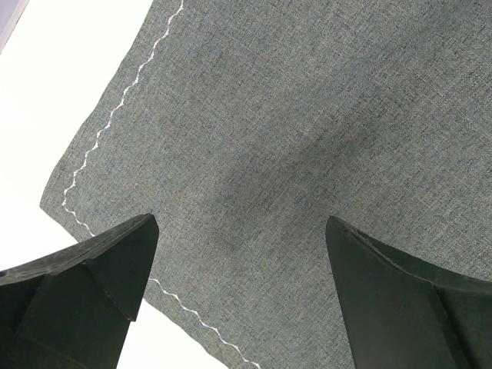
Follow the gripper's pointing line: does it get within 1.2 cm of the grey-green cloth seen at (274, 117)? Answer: nope
